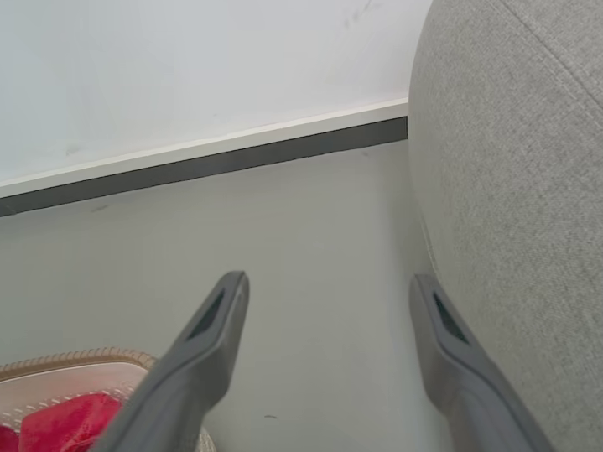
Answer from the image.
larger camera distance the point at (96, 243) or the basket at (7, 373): point at (96, 243)
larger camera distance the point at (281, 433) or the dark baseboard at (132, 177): dark baseboard at (132, 177)
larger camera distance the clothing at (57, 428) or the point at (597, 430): clothing at (57, 428)
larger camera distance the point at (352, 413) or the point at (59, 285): point at (59, 285)
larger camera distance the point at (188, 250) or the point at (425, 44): point at (188, 250)
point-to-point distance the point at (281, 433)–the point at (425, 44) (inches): 15.0
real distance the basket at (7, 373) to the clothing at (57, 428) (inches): 2.5
